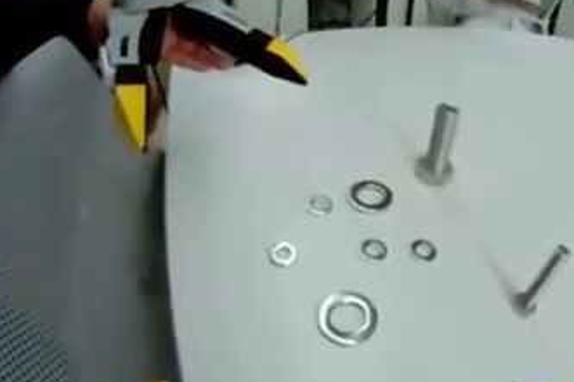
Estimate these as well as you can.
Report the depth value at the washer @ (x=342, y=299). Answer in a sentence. The image puts the washer @ (x=342, y=299) at a depth of 229 millimetres.
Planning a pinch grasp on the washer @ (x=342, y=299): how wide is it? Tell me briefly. The width across the washer @ (x=342, y=299) works out to 36 millimetres.
